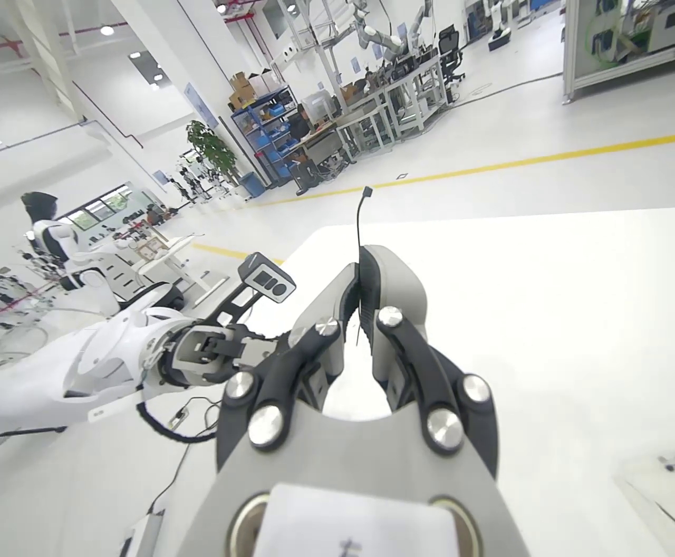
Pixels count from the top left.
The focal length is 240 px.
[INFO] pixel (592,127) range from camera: 185.3 centimetres.
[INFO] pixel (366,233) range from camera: 79.2 centimetres.
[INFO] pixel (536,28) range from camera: 447.5 centimetres.
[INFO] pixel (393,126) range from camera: 380.1 centimetres.
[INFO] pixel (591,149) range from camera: 167.5 centimetres.
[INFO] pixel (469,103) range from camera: 371.2 centimetres.
